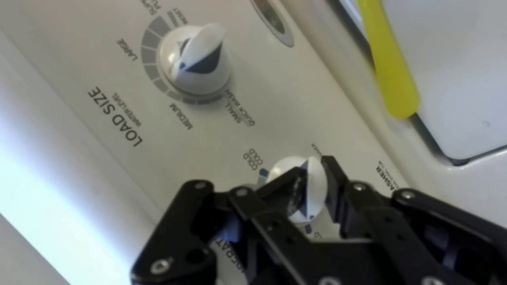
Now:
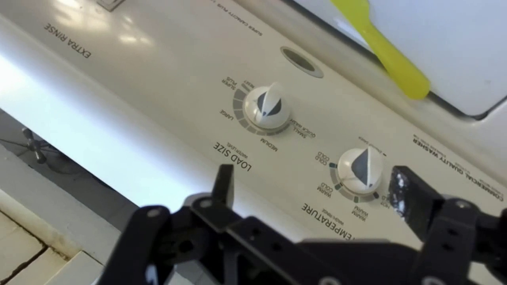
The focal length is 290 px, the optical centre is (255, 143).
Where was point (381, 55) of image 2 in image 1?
[376, 45]
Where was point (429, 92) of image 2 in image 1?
[414, 114]
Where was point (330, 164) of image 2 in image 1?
[261, 171]
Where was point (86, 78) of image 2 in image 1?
out of view
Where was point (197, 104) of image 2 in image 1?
[82, 15]
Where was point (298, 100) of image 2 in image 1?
[247, 66]
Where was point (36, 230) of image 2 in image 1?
out of view
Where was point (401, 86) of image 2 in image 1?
[384, 95]
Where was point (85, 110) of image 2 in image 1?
out of view
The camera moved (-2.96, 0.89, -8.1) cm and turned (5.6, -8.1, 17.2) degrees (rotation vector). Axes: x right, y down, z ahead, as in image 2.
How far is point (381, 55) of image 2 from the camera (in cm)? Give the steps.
Match in image 1: (376, 45)
Lens distortion: small
Without the rotation = (376, 45) rotated by (-5.6, 8.1, -17.2) degrees = (389, 32)
Shift in y = 32 − 55 = -23 px
Pixels from centre = 32 − 143 = -111 px
Depth = (focal length × move down − pixels from centre × move ahead) ÷ shift = (290 × 0.89 − (-111) × (-8.1)) ÷ (-23) = (258.1 − 899.1) ÷ (-23) = -641 ÷ (-23) = 27.9 cm
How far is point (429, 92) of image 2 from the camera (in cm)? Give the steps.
Match in image 1: (414, 114)
Lens distortion: small
Without the rotation = (414, 114) rotated by (-5.6, 8.1, -17.2) degrees = (456, 85)
Shift in x = 456 − 429 = 27 px
Pixels from centre = 456 − 255 = 201 px
Depth = (focal length × move right − pixels from centre × move ahead) ÷ shift = (290 × (-2.96) − 201 × (-8.1)) ÷ 27 = (-858.4 − (-1628.1)) ÷ 27 = 769.7 ÷ 27 = 28.5 cm
